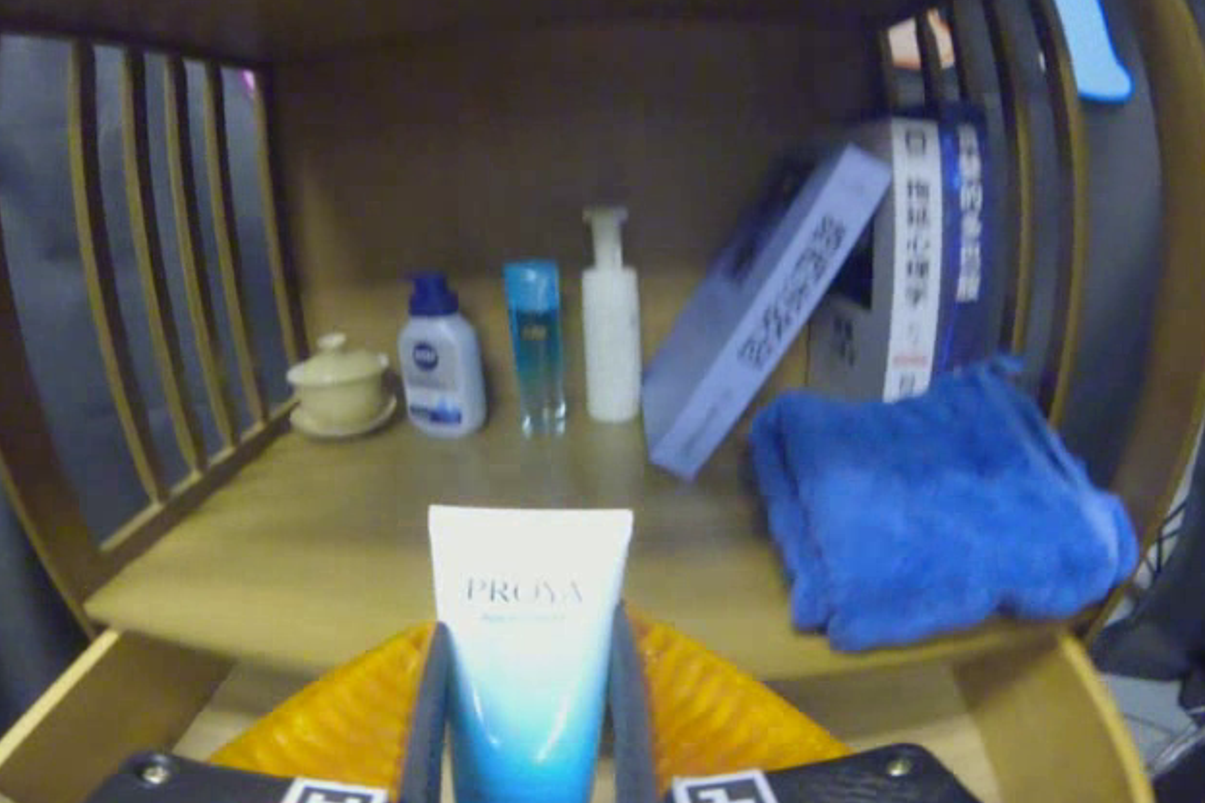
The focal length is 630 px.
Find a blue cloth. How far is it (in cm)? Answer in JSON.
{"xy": [927, 511], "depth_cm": 22.6}
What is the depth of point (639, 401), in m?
0.504
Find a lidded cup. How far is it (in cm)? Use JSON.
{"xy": [341, 387], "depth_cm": 47.4}
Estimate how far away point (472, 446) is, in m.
0.471
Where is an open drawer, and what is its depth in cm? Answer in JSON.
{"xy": [86, 724], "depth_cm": 22.6}
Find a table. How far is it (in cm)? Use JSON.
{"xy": [327, 540], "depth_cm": 35.0}
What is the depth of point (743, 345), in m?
0.356
